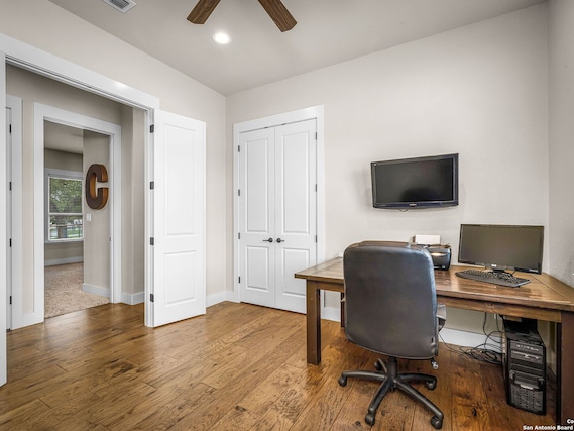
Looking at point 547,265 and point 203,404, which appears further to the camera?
point 547,265

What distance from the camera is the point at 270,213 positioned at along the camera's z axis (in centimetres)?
365

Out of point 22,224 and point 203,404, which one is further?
point 22,224

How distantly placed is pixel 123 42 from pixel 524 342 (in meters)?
4.19

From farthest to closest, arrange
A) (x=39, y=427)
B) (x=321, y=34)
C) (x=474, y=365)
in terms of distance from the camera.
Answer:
(x=321, y=34) → (x=474, y=365) → (x=39, y=427)

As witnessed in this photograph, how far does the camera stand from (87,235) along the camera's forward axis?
169 inches

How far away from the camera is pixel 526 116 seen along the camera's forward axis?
233 centimetres

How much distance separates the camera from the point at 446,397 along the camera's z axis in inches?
72.4

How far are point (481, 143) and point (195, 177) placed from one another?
121 inches

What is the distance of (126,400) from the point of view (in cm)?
180

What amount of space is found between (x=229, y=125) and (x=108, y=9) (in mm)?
1891

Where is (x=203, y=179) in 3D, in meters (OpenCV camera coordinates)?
(-1.08, -0.47, 3.52)

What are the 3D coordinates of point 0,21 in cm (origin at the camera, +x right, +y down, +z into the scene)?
(-209, -141, 199)

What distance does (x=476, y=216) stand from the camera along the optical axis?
2495 millimetres

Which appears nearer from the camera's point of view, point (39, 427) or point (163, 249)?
point (39, 427)

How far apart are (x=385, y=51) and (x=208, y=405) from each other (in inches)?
139

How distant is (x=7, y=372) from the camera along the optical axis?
2.10 metres

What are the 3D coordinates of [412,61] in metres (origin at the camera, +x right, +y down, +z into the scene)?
(1.27, -1.57, 2.80)

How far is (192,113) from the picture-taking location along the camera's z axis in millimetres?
3602

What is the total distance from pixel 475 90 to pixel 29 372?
4408 mm

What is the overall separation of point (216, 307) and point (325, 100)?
3015 millimetres

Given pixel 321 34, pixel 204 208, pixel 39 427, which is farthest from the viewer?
pixel 204 208

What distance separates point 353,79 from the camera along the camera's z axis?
10.2 feet
